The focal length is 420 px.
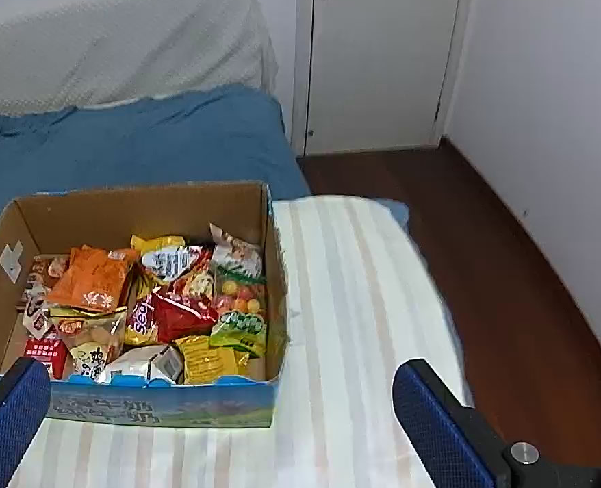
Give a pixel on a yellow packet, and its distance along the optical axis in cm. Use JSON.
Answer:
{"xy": [207, 359], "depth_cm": 40.3}

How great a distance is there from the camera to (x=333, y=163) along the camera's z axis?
182.5cm

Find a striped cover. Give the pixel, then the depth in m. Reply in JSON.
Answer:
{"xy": [361, 325], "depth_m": 0.486}

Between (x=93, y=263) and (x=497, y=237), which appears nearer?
(x=93, y=263)

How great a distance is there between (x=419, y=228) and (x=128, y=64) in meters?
1.257

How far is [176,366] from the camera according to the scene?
1.240ft

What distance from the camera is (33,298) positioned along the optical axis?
0.426 m

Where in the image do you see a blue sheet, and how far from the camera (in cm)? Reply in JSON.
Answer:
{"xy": [121, 147], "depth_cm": 118.4}

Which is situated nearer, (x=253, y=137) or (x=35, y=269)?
(x=35, y=269)

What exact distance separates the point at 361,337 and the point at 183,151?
87.8cm

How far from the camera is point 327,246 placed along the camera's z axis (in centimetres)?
56.2

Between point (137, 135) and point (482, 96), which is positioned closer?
point (137, 135)

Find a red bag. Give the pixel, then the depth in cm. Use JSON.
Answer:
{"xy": [179, 315], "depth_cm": 41.2}

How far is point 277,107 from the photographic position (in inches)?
55.71

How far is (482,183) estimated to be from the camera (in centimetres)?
176.9

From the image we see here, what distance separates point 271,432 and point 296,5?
4.620 feet

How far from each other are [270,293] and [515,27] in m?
1.479

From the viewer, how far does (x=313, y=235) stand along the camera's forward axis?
22.57 inches

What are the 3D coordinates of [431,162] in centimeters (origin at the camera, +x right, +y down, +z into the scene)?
(63.3, -37.8, 193.0)

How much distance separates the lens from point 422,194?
1774 mm

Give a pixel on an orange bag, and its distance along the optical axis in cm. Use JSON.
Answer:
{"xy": [94, 280], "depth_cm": 41.3}

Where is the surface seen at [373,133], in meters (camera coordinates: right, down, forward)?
(0.332, -0.478, 1.813)
